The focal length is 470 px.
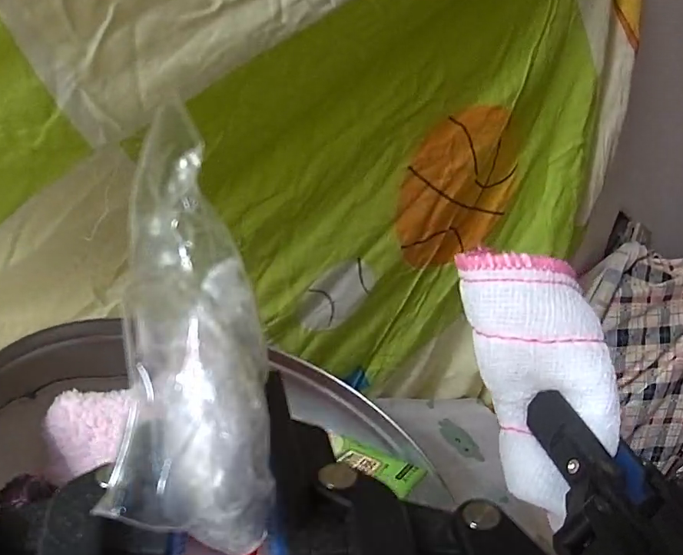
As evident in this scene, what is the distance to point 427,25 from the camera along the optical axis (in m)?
0.33

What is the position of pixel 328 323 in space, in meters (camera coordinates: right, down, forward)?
(-0.011, 0.039, 0.403)

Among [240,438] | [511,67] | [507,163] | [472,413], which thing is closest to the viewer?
[240,438]

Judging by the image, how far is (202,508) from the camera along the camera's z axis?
0.249ft

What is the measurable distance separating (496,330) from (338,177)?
210mm

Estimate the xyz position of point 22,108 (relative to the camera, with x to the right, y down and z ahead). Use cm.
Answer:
(-16.9, -9.5, 20.0)

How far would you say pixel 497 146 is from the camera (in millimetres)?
409

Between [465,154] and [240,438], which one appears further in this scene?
[465,154]

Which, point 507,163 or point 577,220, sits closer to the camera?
point 507,163

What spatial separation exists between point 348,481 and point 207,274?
0.05m

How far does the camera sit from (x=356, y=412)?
1.052 ft

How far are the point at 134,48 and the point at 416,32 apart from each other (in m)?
0.21

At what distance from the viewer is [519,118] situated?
0.41m

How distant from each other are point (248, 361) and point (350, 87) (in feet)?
0.92

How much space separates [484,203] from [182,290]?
15.34 inches

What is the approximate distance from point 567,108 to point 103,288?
0.47 m

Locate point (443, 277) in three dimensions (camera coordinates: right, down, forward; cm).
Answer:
(10.0, 0.1, 44.8)

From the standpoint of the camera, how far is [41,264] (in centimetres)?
26.4

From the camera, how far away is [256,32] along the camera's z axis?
0.25 m

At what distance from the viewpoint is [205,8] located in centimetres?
22.9

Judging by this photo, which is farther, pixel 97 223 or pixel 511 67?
pixel 511 67

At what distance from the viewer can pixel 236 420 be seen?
8.2cm

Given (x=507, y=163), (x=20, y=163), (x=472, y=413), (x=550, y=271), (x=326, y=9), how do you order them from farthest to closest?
(x=472, y=413) → (x=507, y=163) → (x=326, y=9) → (x=20, y=163) → (x=550, y=271)
